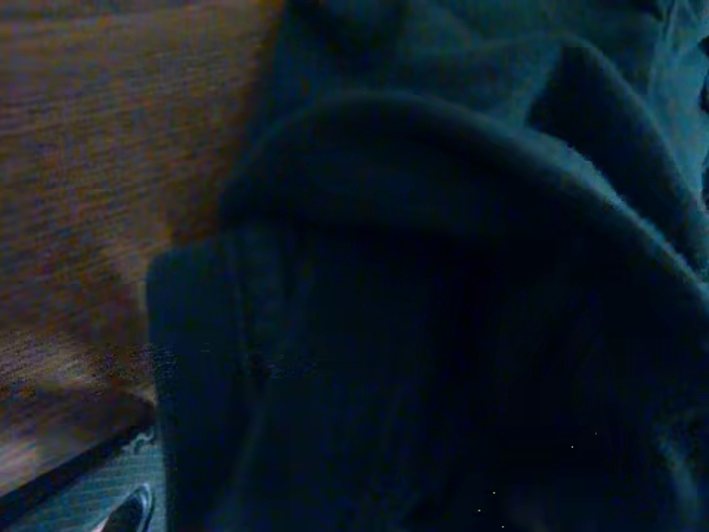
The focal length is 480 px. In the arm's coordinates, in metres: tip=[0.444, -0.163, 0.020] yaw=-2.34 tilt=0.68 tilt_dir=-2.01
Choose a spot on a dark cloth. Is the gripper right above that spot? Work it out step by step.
Dark cloth: pixel (451, 359)
Going straight down, the gripper lands at: (410, 436)
Gap right in the picture ≈ 0.010 m
Gap up in the picture ≈ 0.014 m
Picture right, in the arm's axes = (cos(yaw), sin(yaw)) = (cos(-2.34), sin(-2.34)) = (-0.696, -0.718)
Picture up, in the arm's axes = (-sin(yaw), cos(yaw)) = (0.718, -0.696)
Move = gap right × picture right + gap up × picture up = 0.010 × (-0.696, -0.718) + 0.014 × (0.718, -0.696) = (0.003, -0.017) m
Goal = tip + move = (0.444, -0.163) + (0.003, -0.017) = (0.447, -0.180) m
Length of the move = √(0.003² + (-0.017)²) = 0.017 m
Lined up (within 0.02 m)? 0.017 < 0.02, so yes
